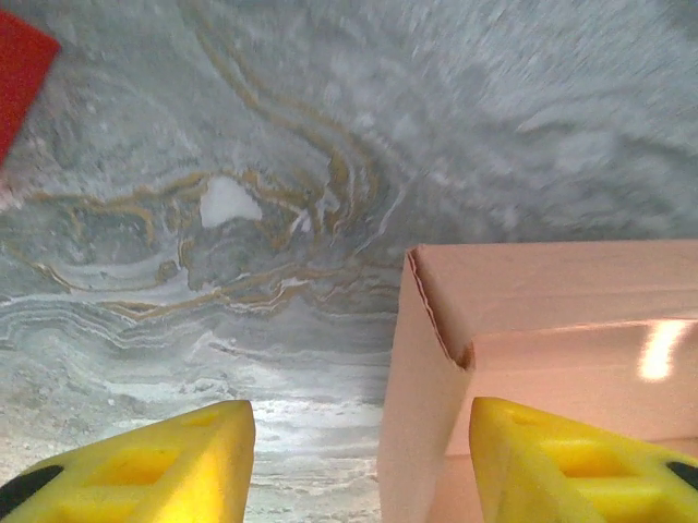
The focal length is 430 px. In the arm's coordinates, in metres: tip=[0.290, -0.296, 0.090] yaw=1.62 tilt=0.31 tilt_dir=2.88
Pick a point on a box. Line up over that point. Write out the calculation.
Box: pixel (515, 326)
Spot straight below the gripper: (341, 325)
Offset right in the image ≈ 0.031 m
Offset up in the image ≈ 0.022 m
Image right, in the arm's axes = (cos(yaw), sin(yaw)) = (cos(1.62), sin(1.62)) = (-0.049, 0.999)
Image up, in the arm's axes = (-sin(yaw), cos(yaw)) = (-0.999, -0.049)
Move = offset right × image right + offset up × image up = 0.031 × (-0.049, 0.999) + 0.022 × (-0.999, -0.049) = (-0.023, 0.030) m
Target = tip + move = (0.290, -0.296) + (-0.023, 0.030) = (0.267, -0.266) m
Distance to move = √((-0.023)² + 0.030²) = 0.038 m
Lined up already (within 0.02 m)? 0.038 ≥ 0.02, so no
